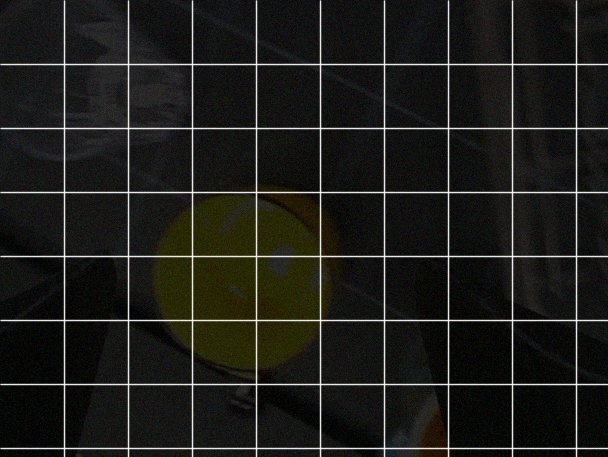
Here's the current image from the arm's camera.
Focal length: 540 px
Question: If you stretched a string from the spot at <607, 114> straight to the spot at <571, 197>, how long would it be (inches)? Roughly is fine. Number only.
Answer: 2

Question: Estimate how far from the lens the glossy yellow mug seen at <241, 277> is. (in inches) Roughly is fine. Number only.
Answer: 13

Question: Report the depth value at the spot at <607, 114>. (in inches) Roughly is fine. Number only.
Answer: 12

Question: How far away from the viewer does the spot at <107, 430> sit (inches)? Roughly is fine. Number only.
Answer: 15

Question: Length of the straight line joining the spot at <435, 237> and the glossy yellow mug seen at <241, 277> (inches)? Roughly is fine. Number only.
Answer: 5

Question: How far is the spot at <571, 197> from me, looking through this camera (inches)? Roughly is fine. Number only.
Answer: 12

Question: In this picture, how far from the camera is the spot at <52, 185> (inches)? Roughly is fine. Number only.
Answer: 14

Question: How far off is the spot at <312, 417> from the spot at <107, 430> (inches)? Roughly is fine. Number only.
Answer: 6

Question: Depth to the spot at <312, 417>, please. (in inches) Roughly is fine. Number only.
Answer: 14

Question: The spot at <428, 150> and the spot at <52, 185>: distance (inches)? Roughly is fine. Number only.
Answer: 10

